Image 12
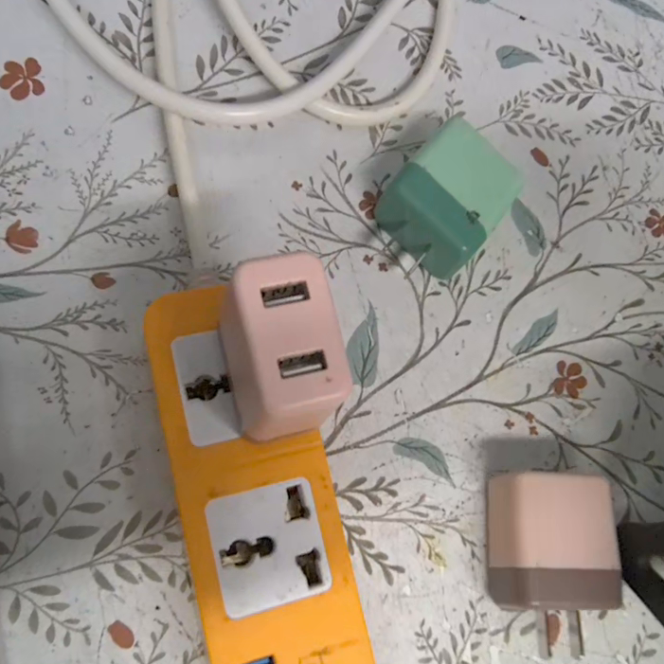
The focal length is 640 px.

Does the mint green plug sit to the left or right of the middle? right
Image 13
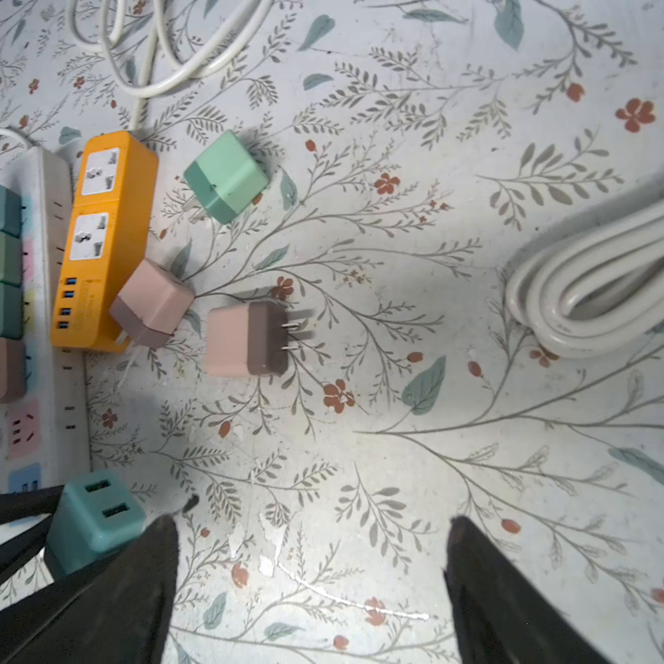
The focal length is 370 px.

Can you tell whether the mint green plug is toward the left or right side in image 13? left
